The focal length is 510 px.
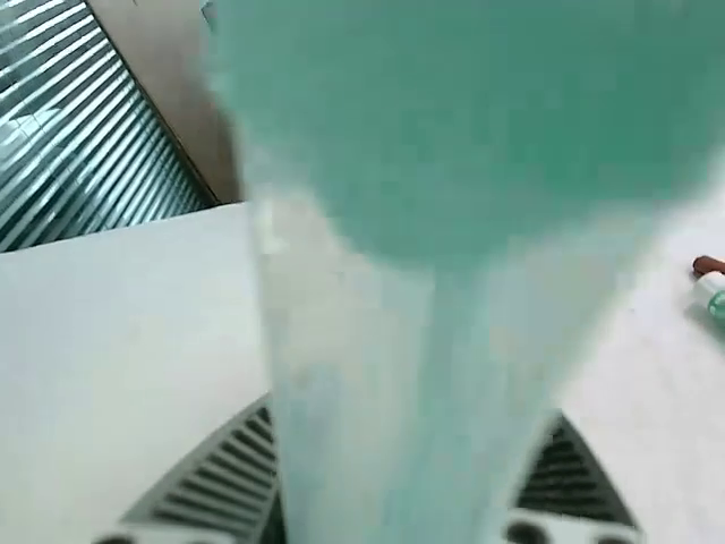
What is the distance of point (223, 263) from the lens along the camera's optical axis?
37.0 cm

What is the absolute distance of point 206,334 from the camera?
327 mm

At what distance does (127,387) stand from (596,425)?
0.256m

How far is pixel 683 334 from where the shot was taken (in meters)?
0.260

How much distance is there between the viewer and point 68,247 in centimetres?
41.4

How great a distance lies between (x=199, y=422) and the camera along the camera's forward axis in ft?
0.926

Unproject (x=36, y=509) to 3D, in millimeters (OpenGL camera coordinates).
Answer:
(-157, -121, -256)

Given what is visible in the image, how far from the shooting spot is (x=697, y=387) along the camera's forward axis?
0.241 m

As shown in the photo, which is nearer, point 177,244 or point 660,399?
point 660,399

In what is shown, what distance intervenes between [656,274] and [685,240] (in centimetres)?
3.2

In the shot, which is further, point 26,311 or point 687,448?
point 26,311

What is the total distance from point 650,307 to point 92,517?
301 millimetres

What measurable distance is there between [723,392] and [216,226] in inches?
13.07

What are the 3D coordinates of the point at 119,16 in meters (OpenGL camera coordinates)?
(-0.346, 0.373, -0.770)

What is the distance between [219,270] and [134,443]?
12.9cm

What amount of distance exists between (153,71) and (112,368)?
65.1 centimetres

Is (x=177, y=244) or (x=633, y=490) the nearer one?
(x=633, y=490)

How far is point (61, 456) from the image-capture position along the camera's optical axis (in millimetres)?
278

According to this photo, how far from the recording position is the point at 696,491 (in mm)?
211

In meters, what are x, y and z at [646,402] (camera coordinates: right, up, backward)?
(0.136, -0.063, -0.239)

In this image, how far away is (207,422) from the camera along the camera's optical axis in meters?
0.281
